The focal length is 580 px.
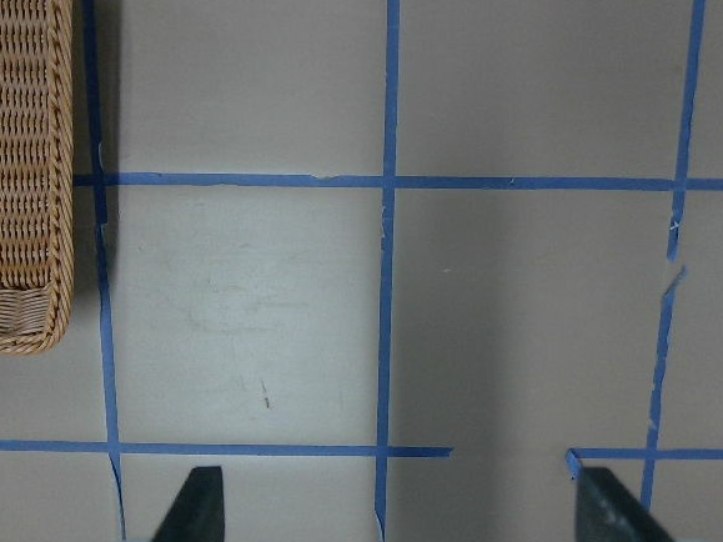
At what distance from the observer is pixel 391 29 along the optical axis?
1.510 feet

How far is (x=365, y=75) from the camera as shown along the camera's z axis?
46.6 cm

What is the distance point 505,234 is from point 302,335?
0.635ft

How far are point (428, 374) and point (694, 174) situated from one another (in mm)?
277

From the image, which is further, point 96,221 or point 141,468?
point 141,468

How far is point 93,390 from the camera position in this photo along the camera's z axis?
1.675 feet

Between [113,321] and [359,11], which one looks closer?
[359,11]

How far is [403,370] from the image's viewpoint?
509mm

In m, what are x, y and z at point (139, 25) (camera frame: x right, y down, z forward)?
(-0.178, -0.197, 0.459)

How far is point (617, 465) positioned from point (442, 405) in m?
0.169

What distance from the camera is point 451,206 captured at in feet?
1.590

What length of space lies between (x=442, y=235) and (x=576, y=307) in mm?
132

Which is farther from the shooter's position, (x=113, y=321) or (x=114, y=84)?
(x=113, y=321)

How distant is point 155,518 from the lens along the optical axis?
20.95 inches

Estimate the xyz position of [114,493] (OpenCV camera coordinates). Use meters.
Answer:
(-0.227, 0.205, 0.528)

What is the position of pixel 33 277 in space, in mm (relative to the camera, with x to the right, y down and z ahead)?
(-275, 6, 480)

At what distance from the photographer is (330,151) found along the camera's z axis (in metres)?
0.476

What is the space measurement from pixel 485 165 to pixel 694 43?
0.190 metres

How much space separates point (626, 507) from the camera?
12.3 cm

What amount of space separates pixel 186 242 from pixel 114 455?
0.209m

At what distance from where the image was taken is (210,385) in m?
0.510
